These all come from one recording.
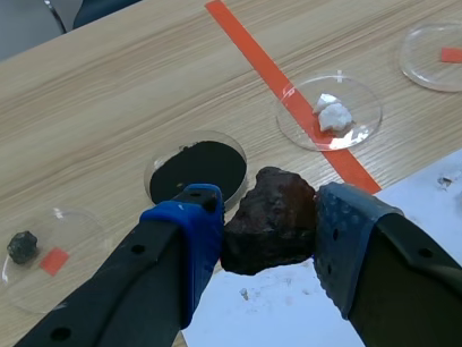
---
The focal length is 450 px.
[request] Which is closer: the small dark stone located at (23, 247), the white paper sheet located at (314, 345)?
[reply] the white paper sheet
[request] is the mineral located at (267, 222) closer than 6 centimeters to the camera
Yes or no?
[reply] no
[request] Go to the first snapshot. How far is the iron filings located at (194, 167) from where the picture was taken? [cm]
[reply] roughly 38.9 centimeters
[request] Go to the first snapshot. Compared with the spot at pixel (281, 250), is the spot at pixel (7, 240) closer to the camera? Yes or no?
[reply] no
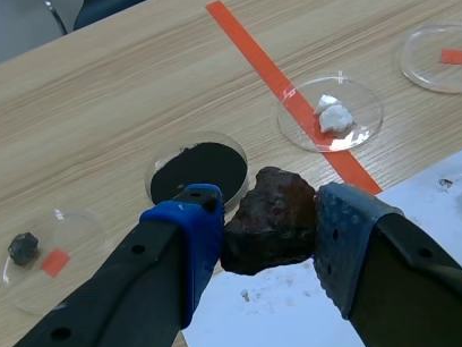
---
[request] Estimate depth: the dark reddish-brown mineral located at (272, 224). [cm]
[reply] roughly 13.5 centimeters
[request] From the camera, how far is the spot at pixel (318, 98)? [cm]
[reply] roughly 41.7 centimeters
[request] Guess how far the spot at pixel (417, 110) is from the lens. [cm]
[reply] roughly 38.9 centimeters
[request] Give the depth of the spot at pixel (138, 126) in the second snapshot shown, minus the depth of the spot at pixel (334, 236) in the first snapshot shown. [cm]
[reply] 30.8 centimeters
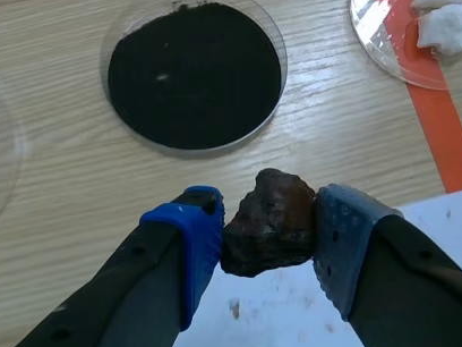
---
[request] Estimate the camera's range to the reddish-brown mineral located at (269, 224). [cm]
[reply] roughly 13.5 centimeters
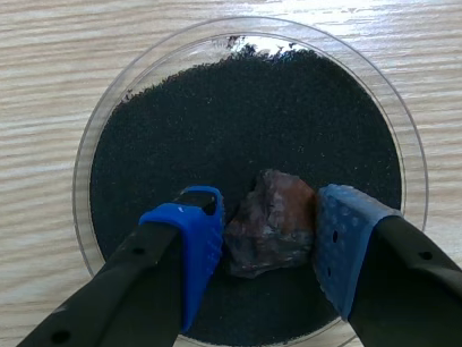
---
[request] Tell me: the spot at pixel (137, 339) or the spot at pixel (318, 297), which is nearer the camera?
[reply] the spot at pixel (137, 339)
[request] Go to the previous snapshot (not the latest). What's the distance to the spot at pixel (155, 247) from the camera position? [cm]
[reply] roughly 10.3 centimeters
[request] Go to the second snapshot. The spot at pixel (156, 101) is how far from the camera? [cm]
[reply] roughly 45.5 centimeters
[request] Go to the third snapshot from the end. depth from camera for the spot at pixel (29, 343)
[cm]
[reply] roughly 7.2 centimeters
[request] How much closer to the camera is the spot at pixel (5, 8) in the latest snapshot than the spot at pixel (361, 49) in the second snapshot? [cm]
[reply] 32.6 centimeters
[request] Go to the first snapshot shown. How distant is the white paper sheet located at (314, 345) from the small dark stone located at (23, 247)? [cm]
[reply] roughly 23.7 centimeters
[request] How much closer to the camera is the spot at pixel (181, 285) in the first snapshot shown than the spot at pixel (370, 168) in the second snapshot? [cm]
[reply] 24.2 centimeters
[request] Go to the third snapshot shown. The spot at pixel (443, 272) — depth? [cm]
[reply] roughly 9.1 centimeters
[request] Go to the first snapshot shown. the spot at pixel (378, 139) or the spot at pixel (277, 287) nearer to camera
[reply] the spot at pixel (277, 287)
